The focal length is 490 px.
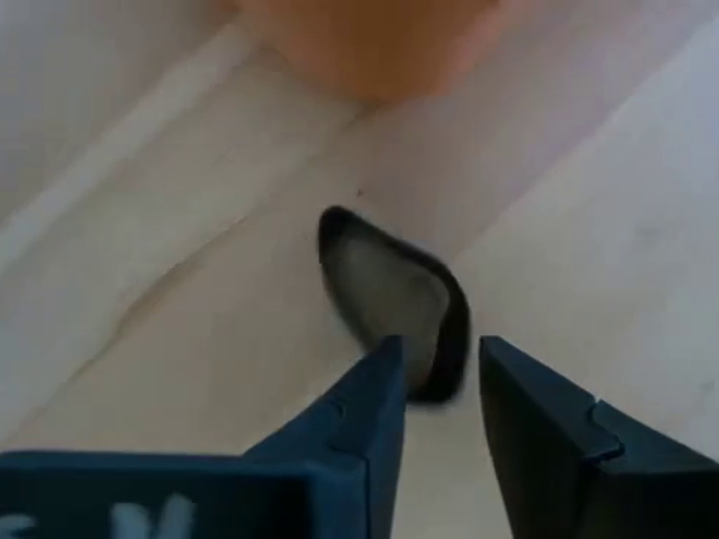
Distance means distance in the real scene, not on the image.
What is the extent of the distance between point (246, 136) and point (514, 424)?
0.102m

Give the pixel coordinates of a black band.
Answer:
(394, 292)

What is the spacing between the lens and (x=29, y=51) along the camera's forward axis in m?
0.142

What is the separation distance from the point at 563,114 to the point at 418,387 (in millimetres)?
86

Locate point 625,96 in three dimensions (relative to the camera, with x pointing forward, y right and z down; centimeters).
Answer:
(13.2, 7.5, -4.9)

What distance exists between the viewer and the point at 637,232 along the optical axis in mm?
130

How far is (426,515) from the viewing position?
12.8 cm

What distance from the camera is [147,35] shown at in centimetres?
14.0

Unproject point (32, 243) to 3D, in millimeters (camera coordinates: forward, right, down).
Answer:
(138, -91, -7)

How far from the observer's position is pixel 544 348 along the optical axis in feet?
0.424

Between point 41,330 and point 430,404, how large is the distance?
0.357ft

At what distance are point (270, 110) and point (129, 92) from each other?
40 mm

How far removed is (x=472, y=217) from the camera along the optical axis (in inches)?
5.21

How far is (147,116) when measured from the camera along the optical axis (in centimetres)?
13.9

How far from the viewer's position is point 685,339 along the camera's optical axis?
0.418 ft
